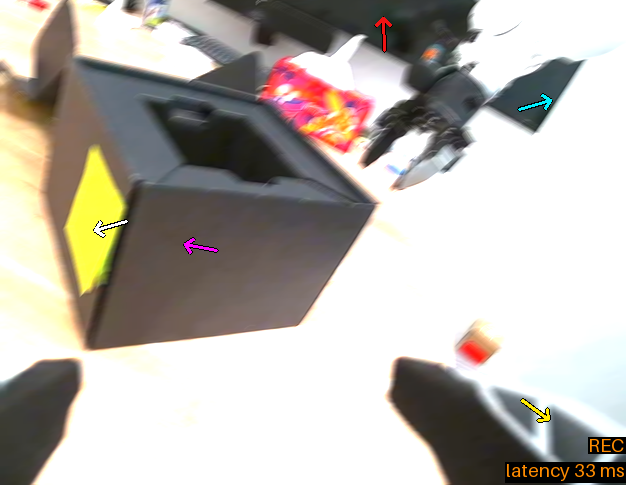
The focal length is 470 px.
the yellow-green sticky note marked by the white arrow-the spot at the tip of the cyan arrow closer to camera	the yellow-green sticky note marked by the white arrow
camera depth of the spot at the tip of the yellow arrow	8.1 cm
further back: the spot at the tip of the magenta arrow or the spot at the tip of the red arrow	the spot at the tip of the red arrow
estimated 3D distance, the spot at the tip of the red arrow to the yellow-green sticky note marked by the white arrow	116.0 cm
